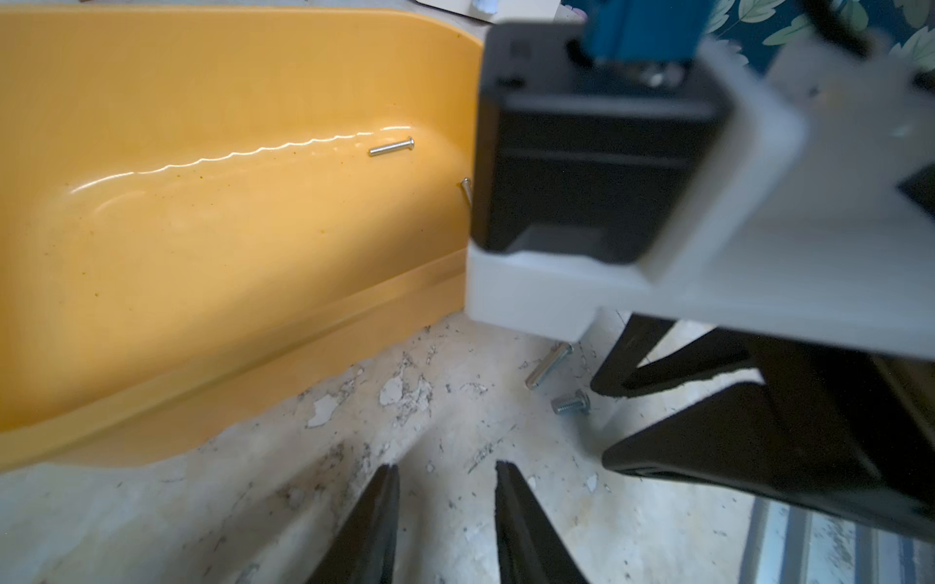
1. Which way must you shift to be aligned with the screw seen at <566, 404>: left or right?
right
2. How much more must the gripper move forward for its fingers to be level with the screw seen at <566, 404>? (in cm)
roughly 5.6 cm
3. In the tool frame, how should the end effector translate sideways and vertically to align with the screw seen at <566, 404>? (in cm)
right 5.5 cm, then down 2.9 cm
